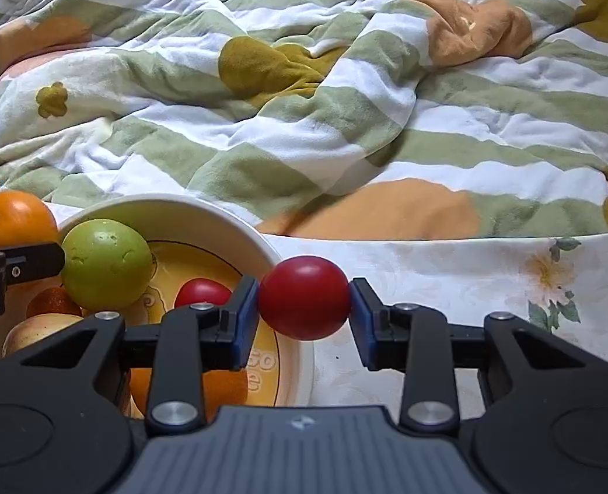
Question: Tell me the distance between the camera and the floral-cloth desk at [499, 293].
Answer: Around 24.3 centimetres.

Question: Tell me the distance between the camera and the red tomato at [304, 298].
Answer: Around 13.0 centimetres.

Question: Tell me the distance between the camera and the striped quilt at [295, 71].
Answer: Around 55.5 centimetres.

Question: Tell me the distance between the camera and the point at [502, 66].
Answer: Around 59.4 centimetres.

Question: Tell me the distance between the camera and the point at [103, 326].
Answer: Around 8.8 centimetres.

